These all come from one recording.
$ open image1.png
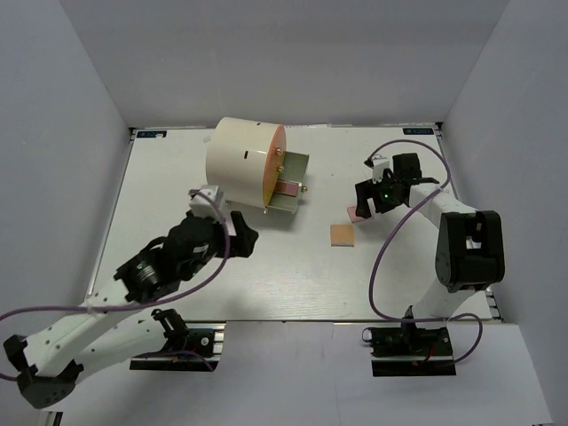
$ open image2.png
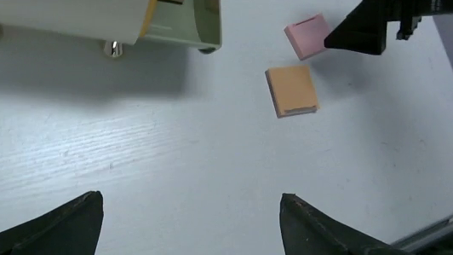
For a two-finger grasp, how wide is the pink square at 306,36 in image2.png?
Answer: approximately 2.1 inches
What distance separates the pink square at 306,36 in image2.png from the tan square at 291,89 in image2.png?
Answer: approximately 3.9 inches
